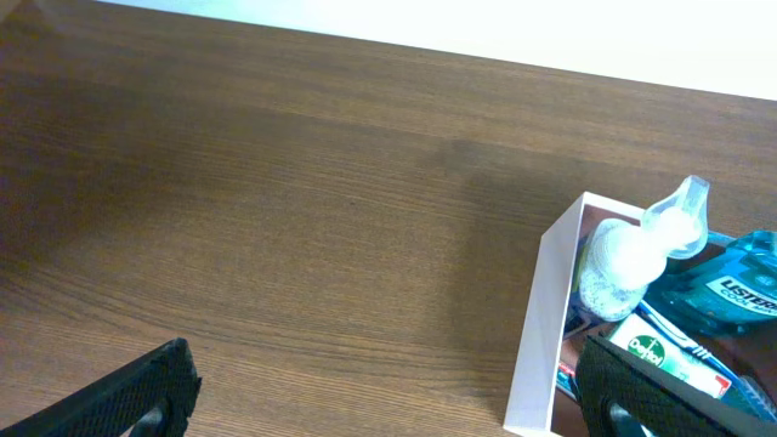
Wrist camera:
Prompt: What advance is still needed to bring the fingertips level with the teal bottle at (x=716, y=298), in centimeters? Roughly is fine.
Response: 19

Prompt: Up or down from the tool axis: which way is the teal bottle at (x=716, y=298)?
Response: down

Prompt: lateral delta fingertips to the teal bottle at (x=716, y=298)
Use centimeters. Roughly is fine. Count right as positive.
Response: 27

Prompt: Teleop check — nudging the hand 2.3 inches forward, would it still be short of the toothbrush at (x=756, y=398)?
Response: yep

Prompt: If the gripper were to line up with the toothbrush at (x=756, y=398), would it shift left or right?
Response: right

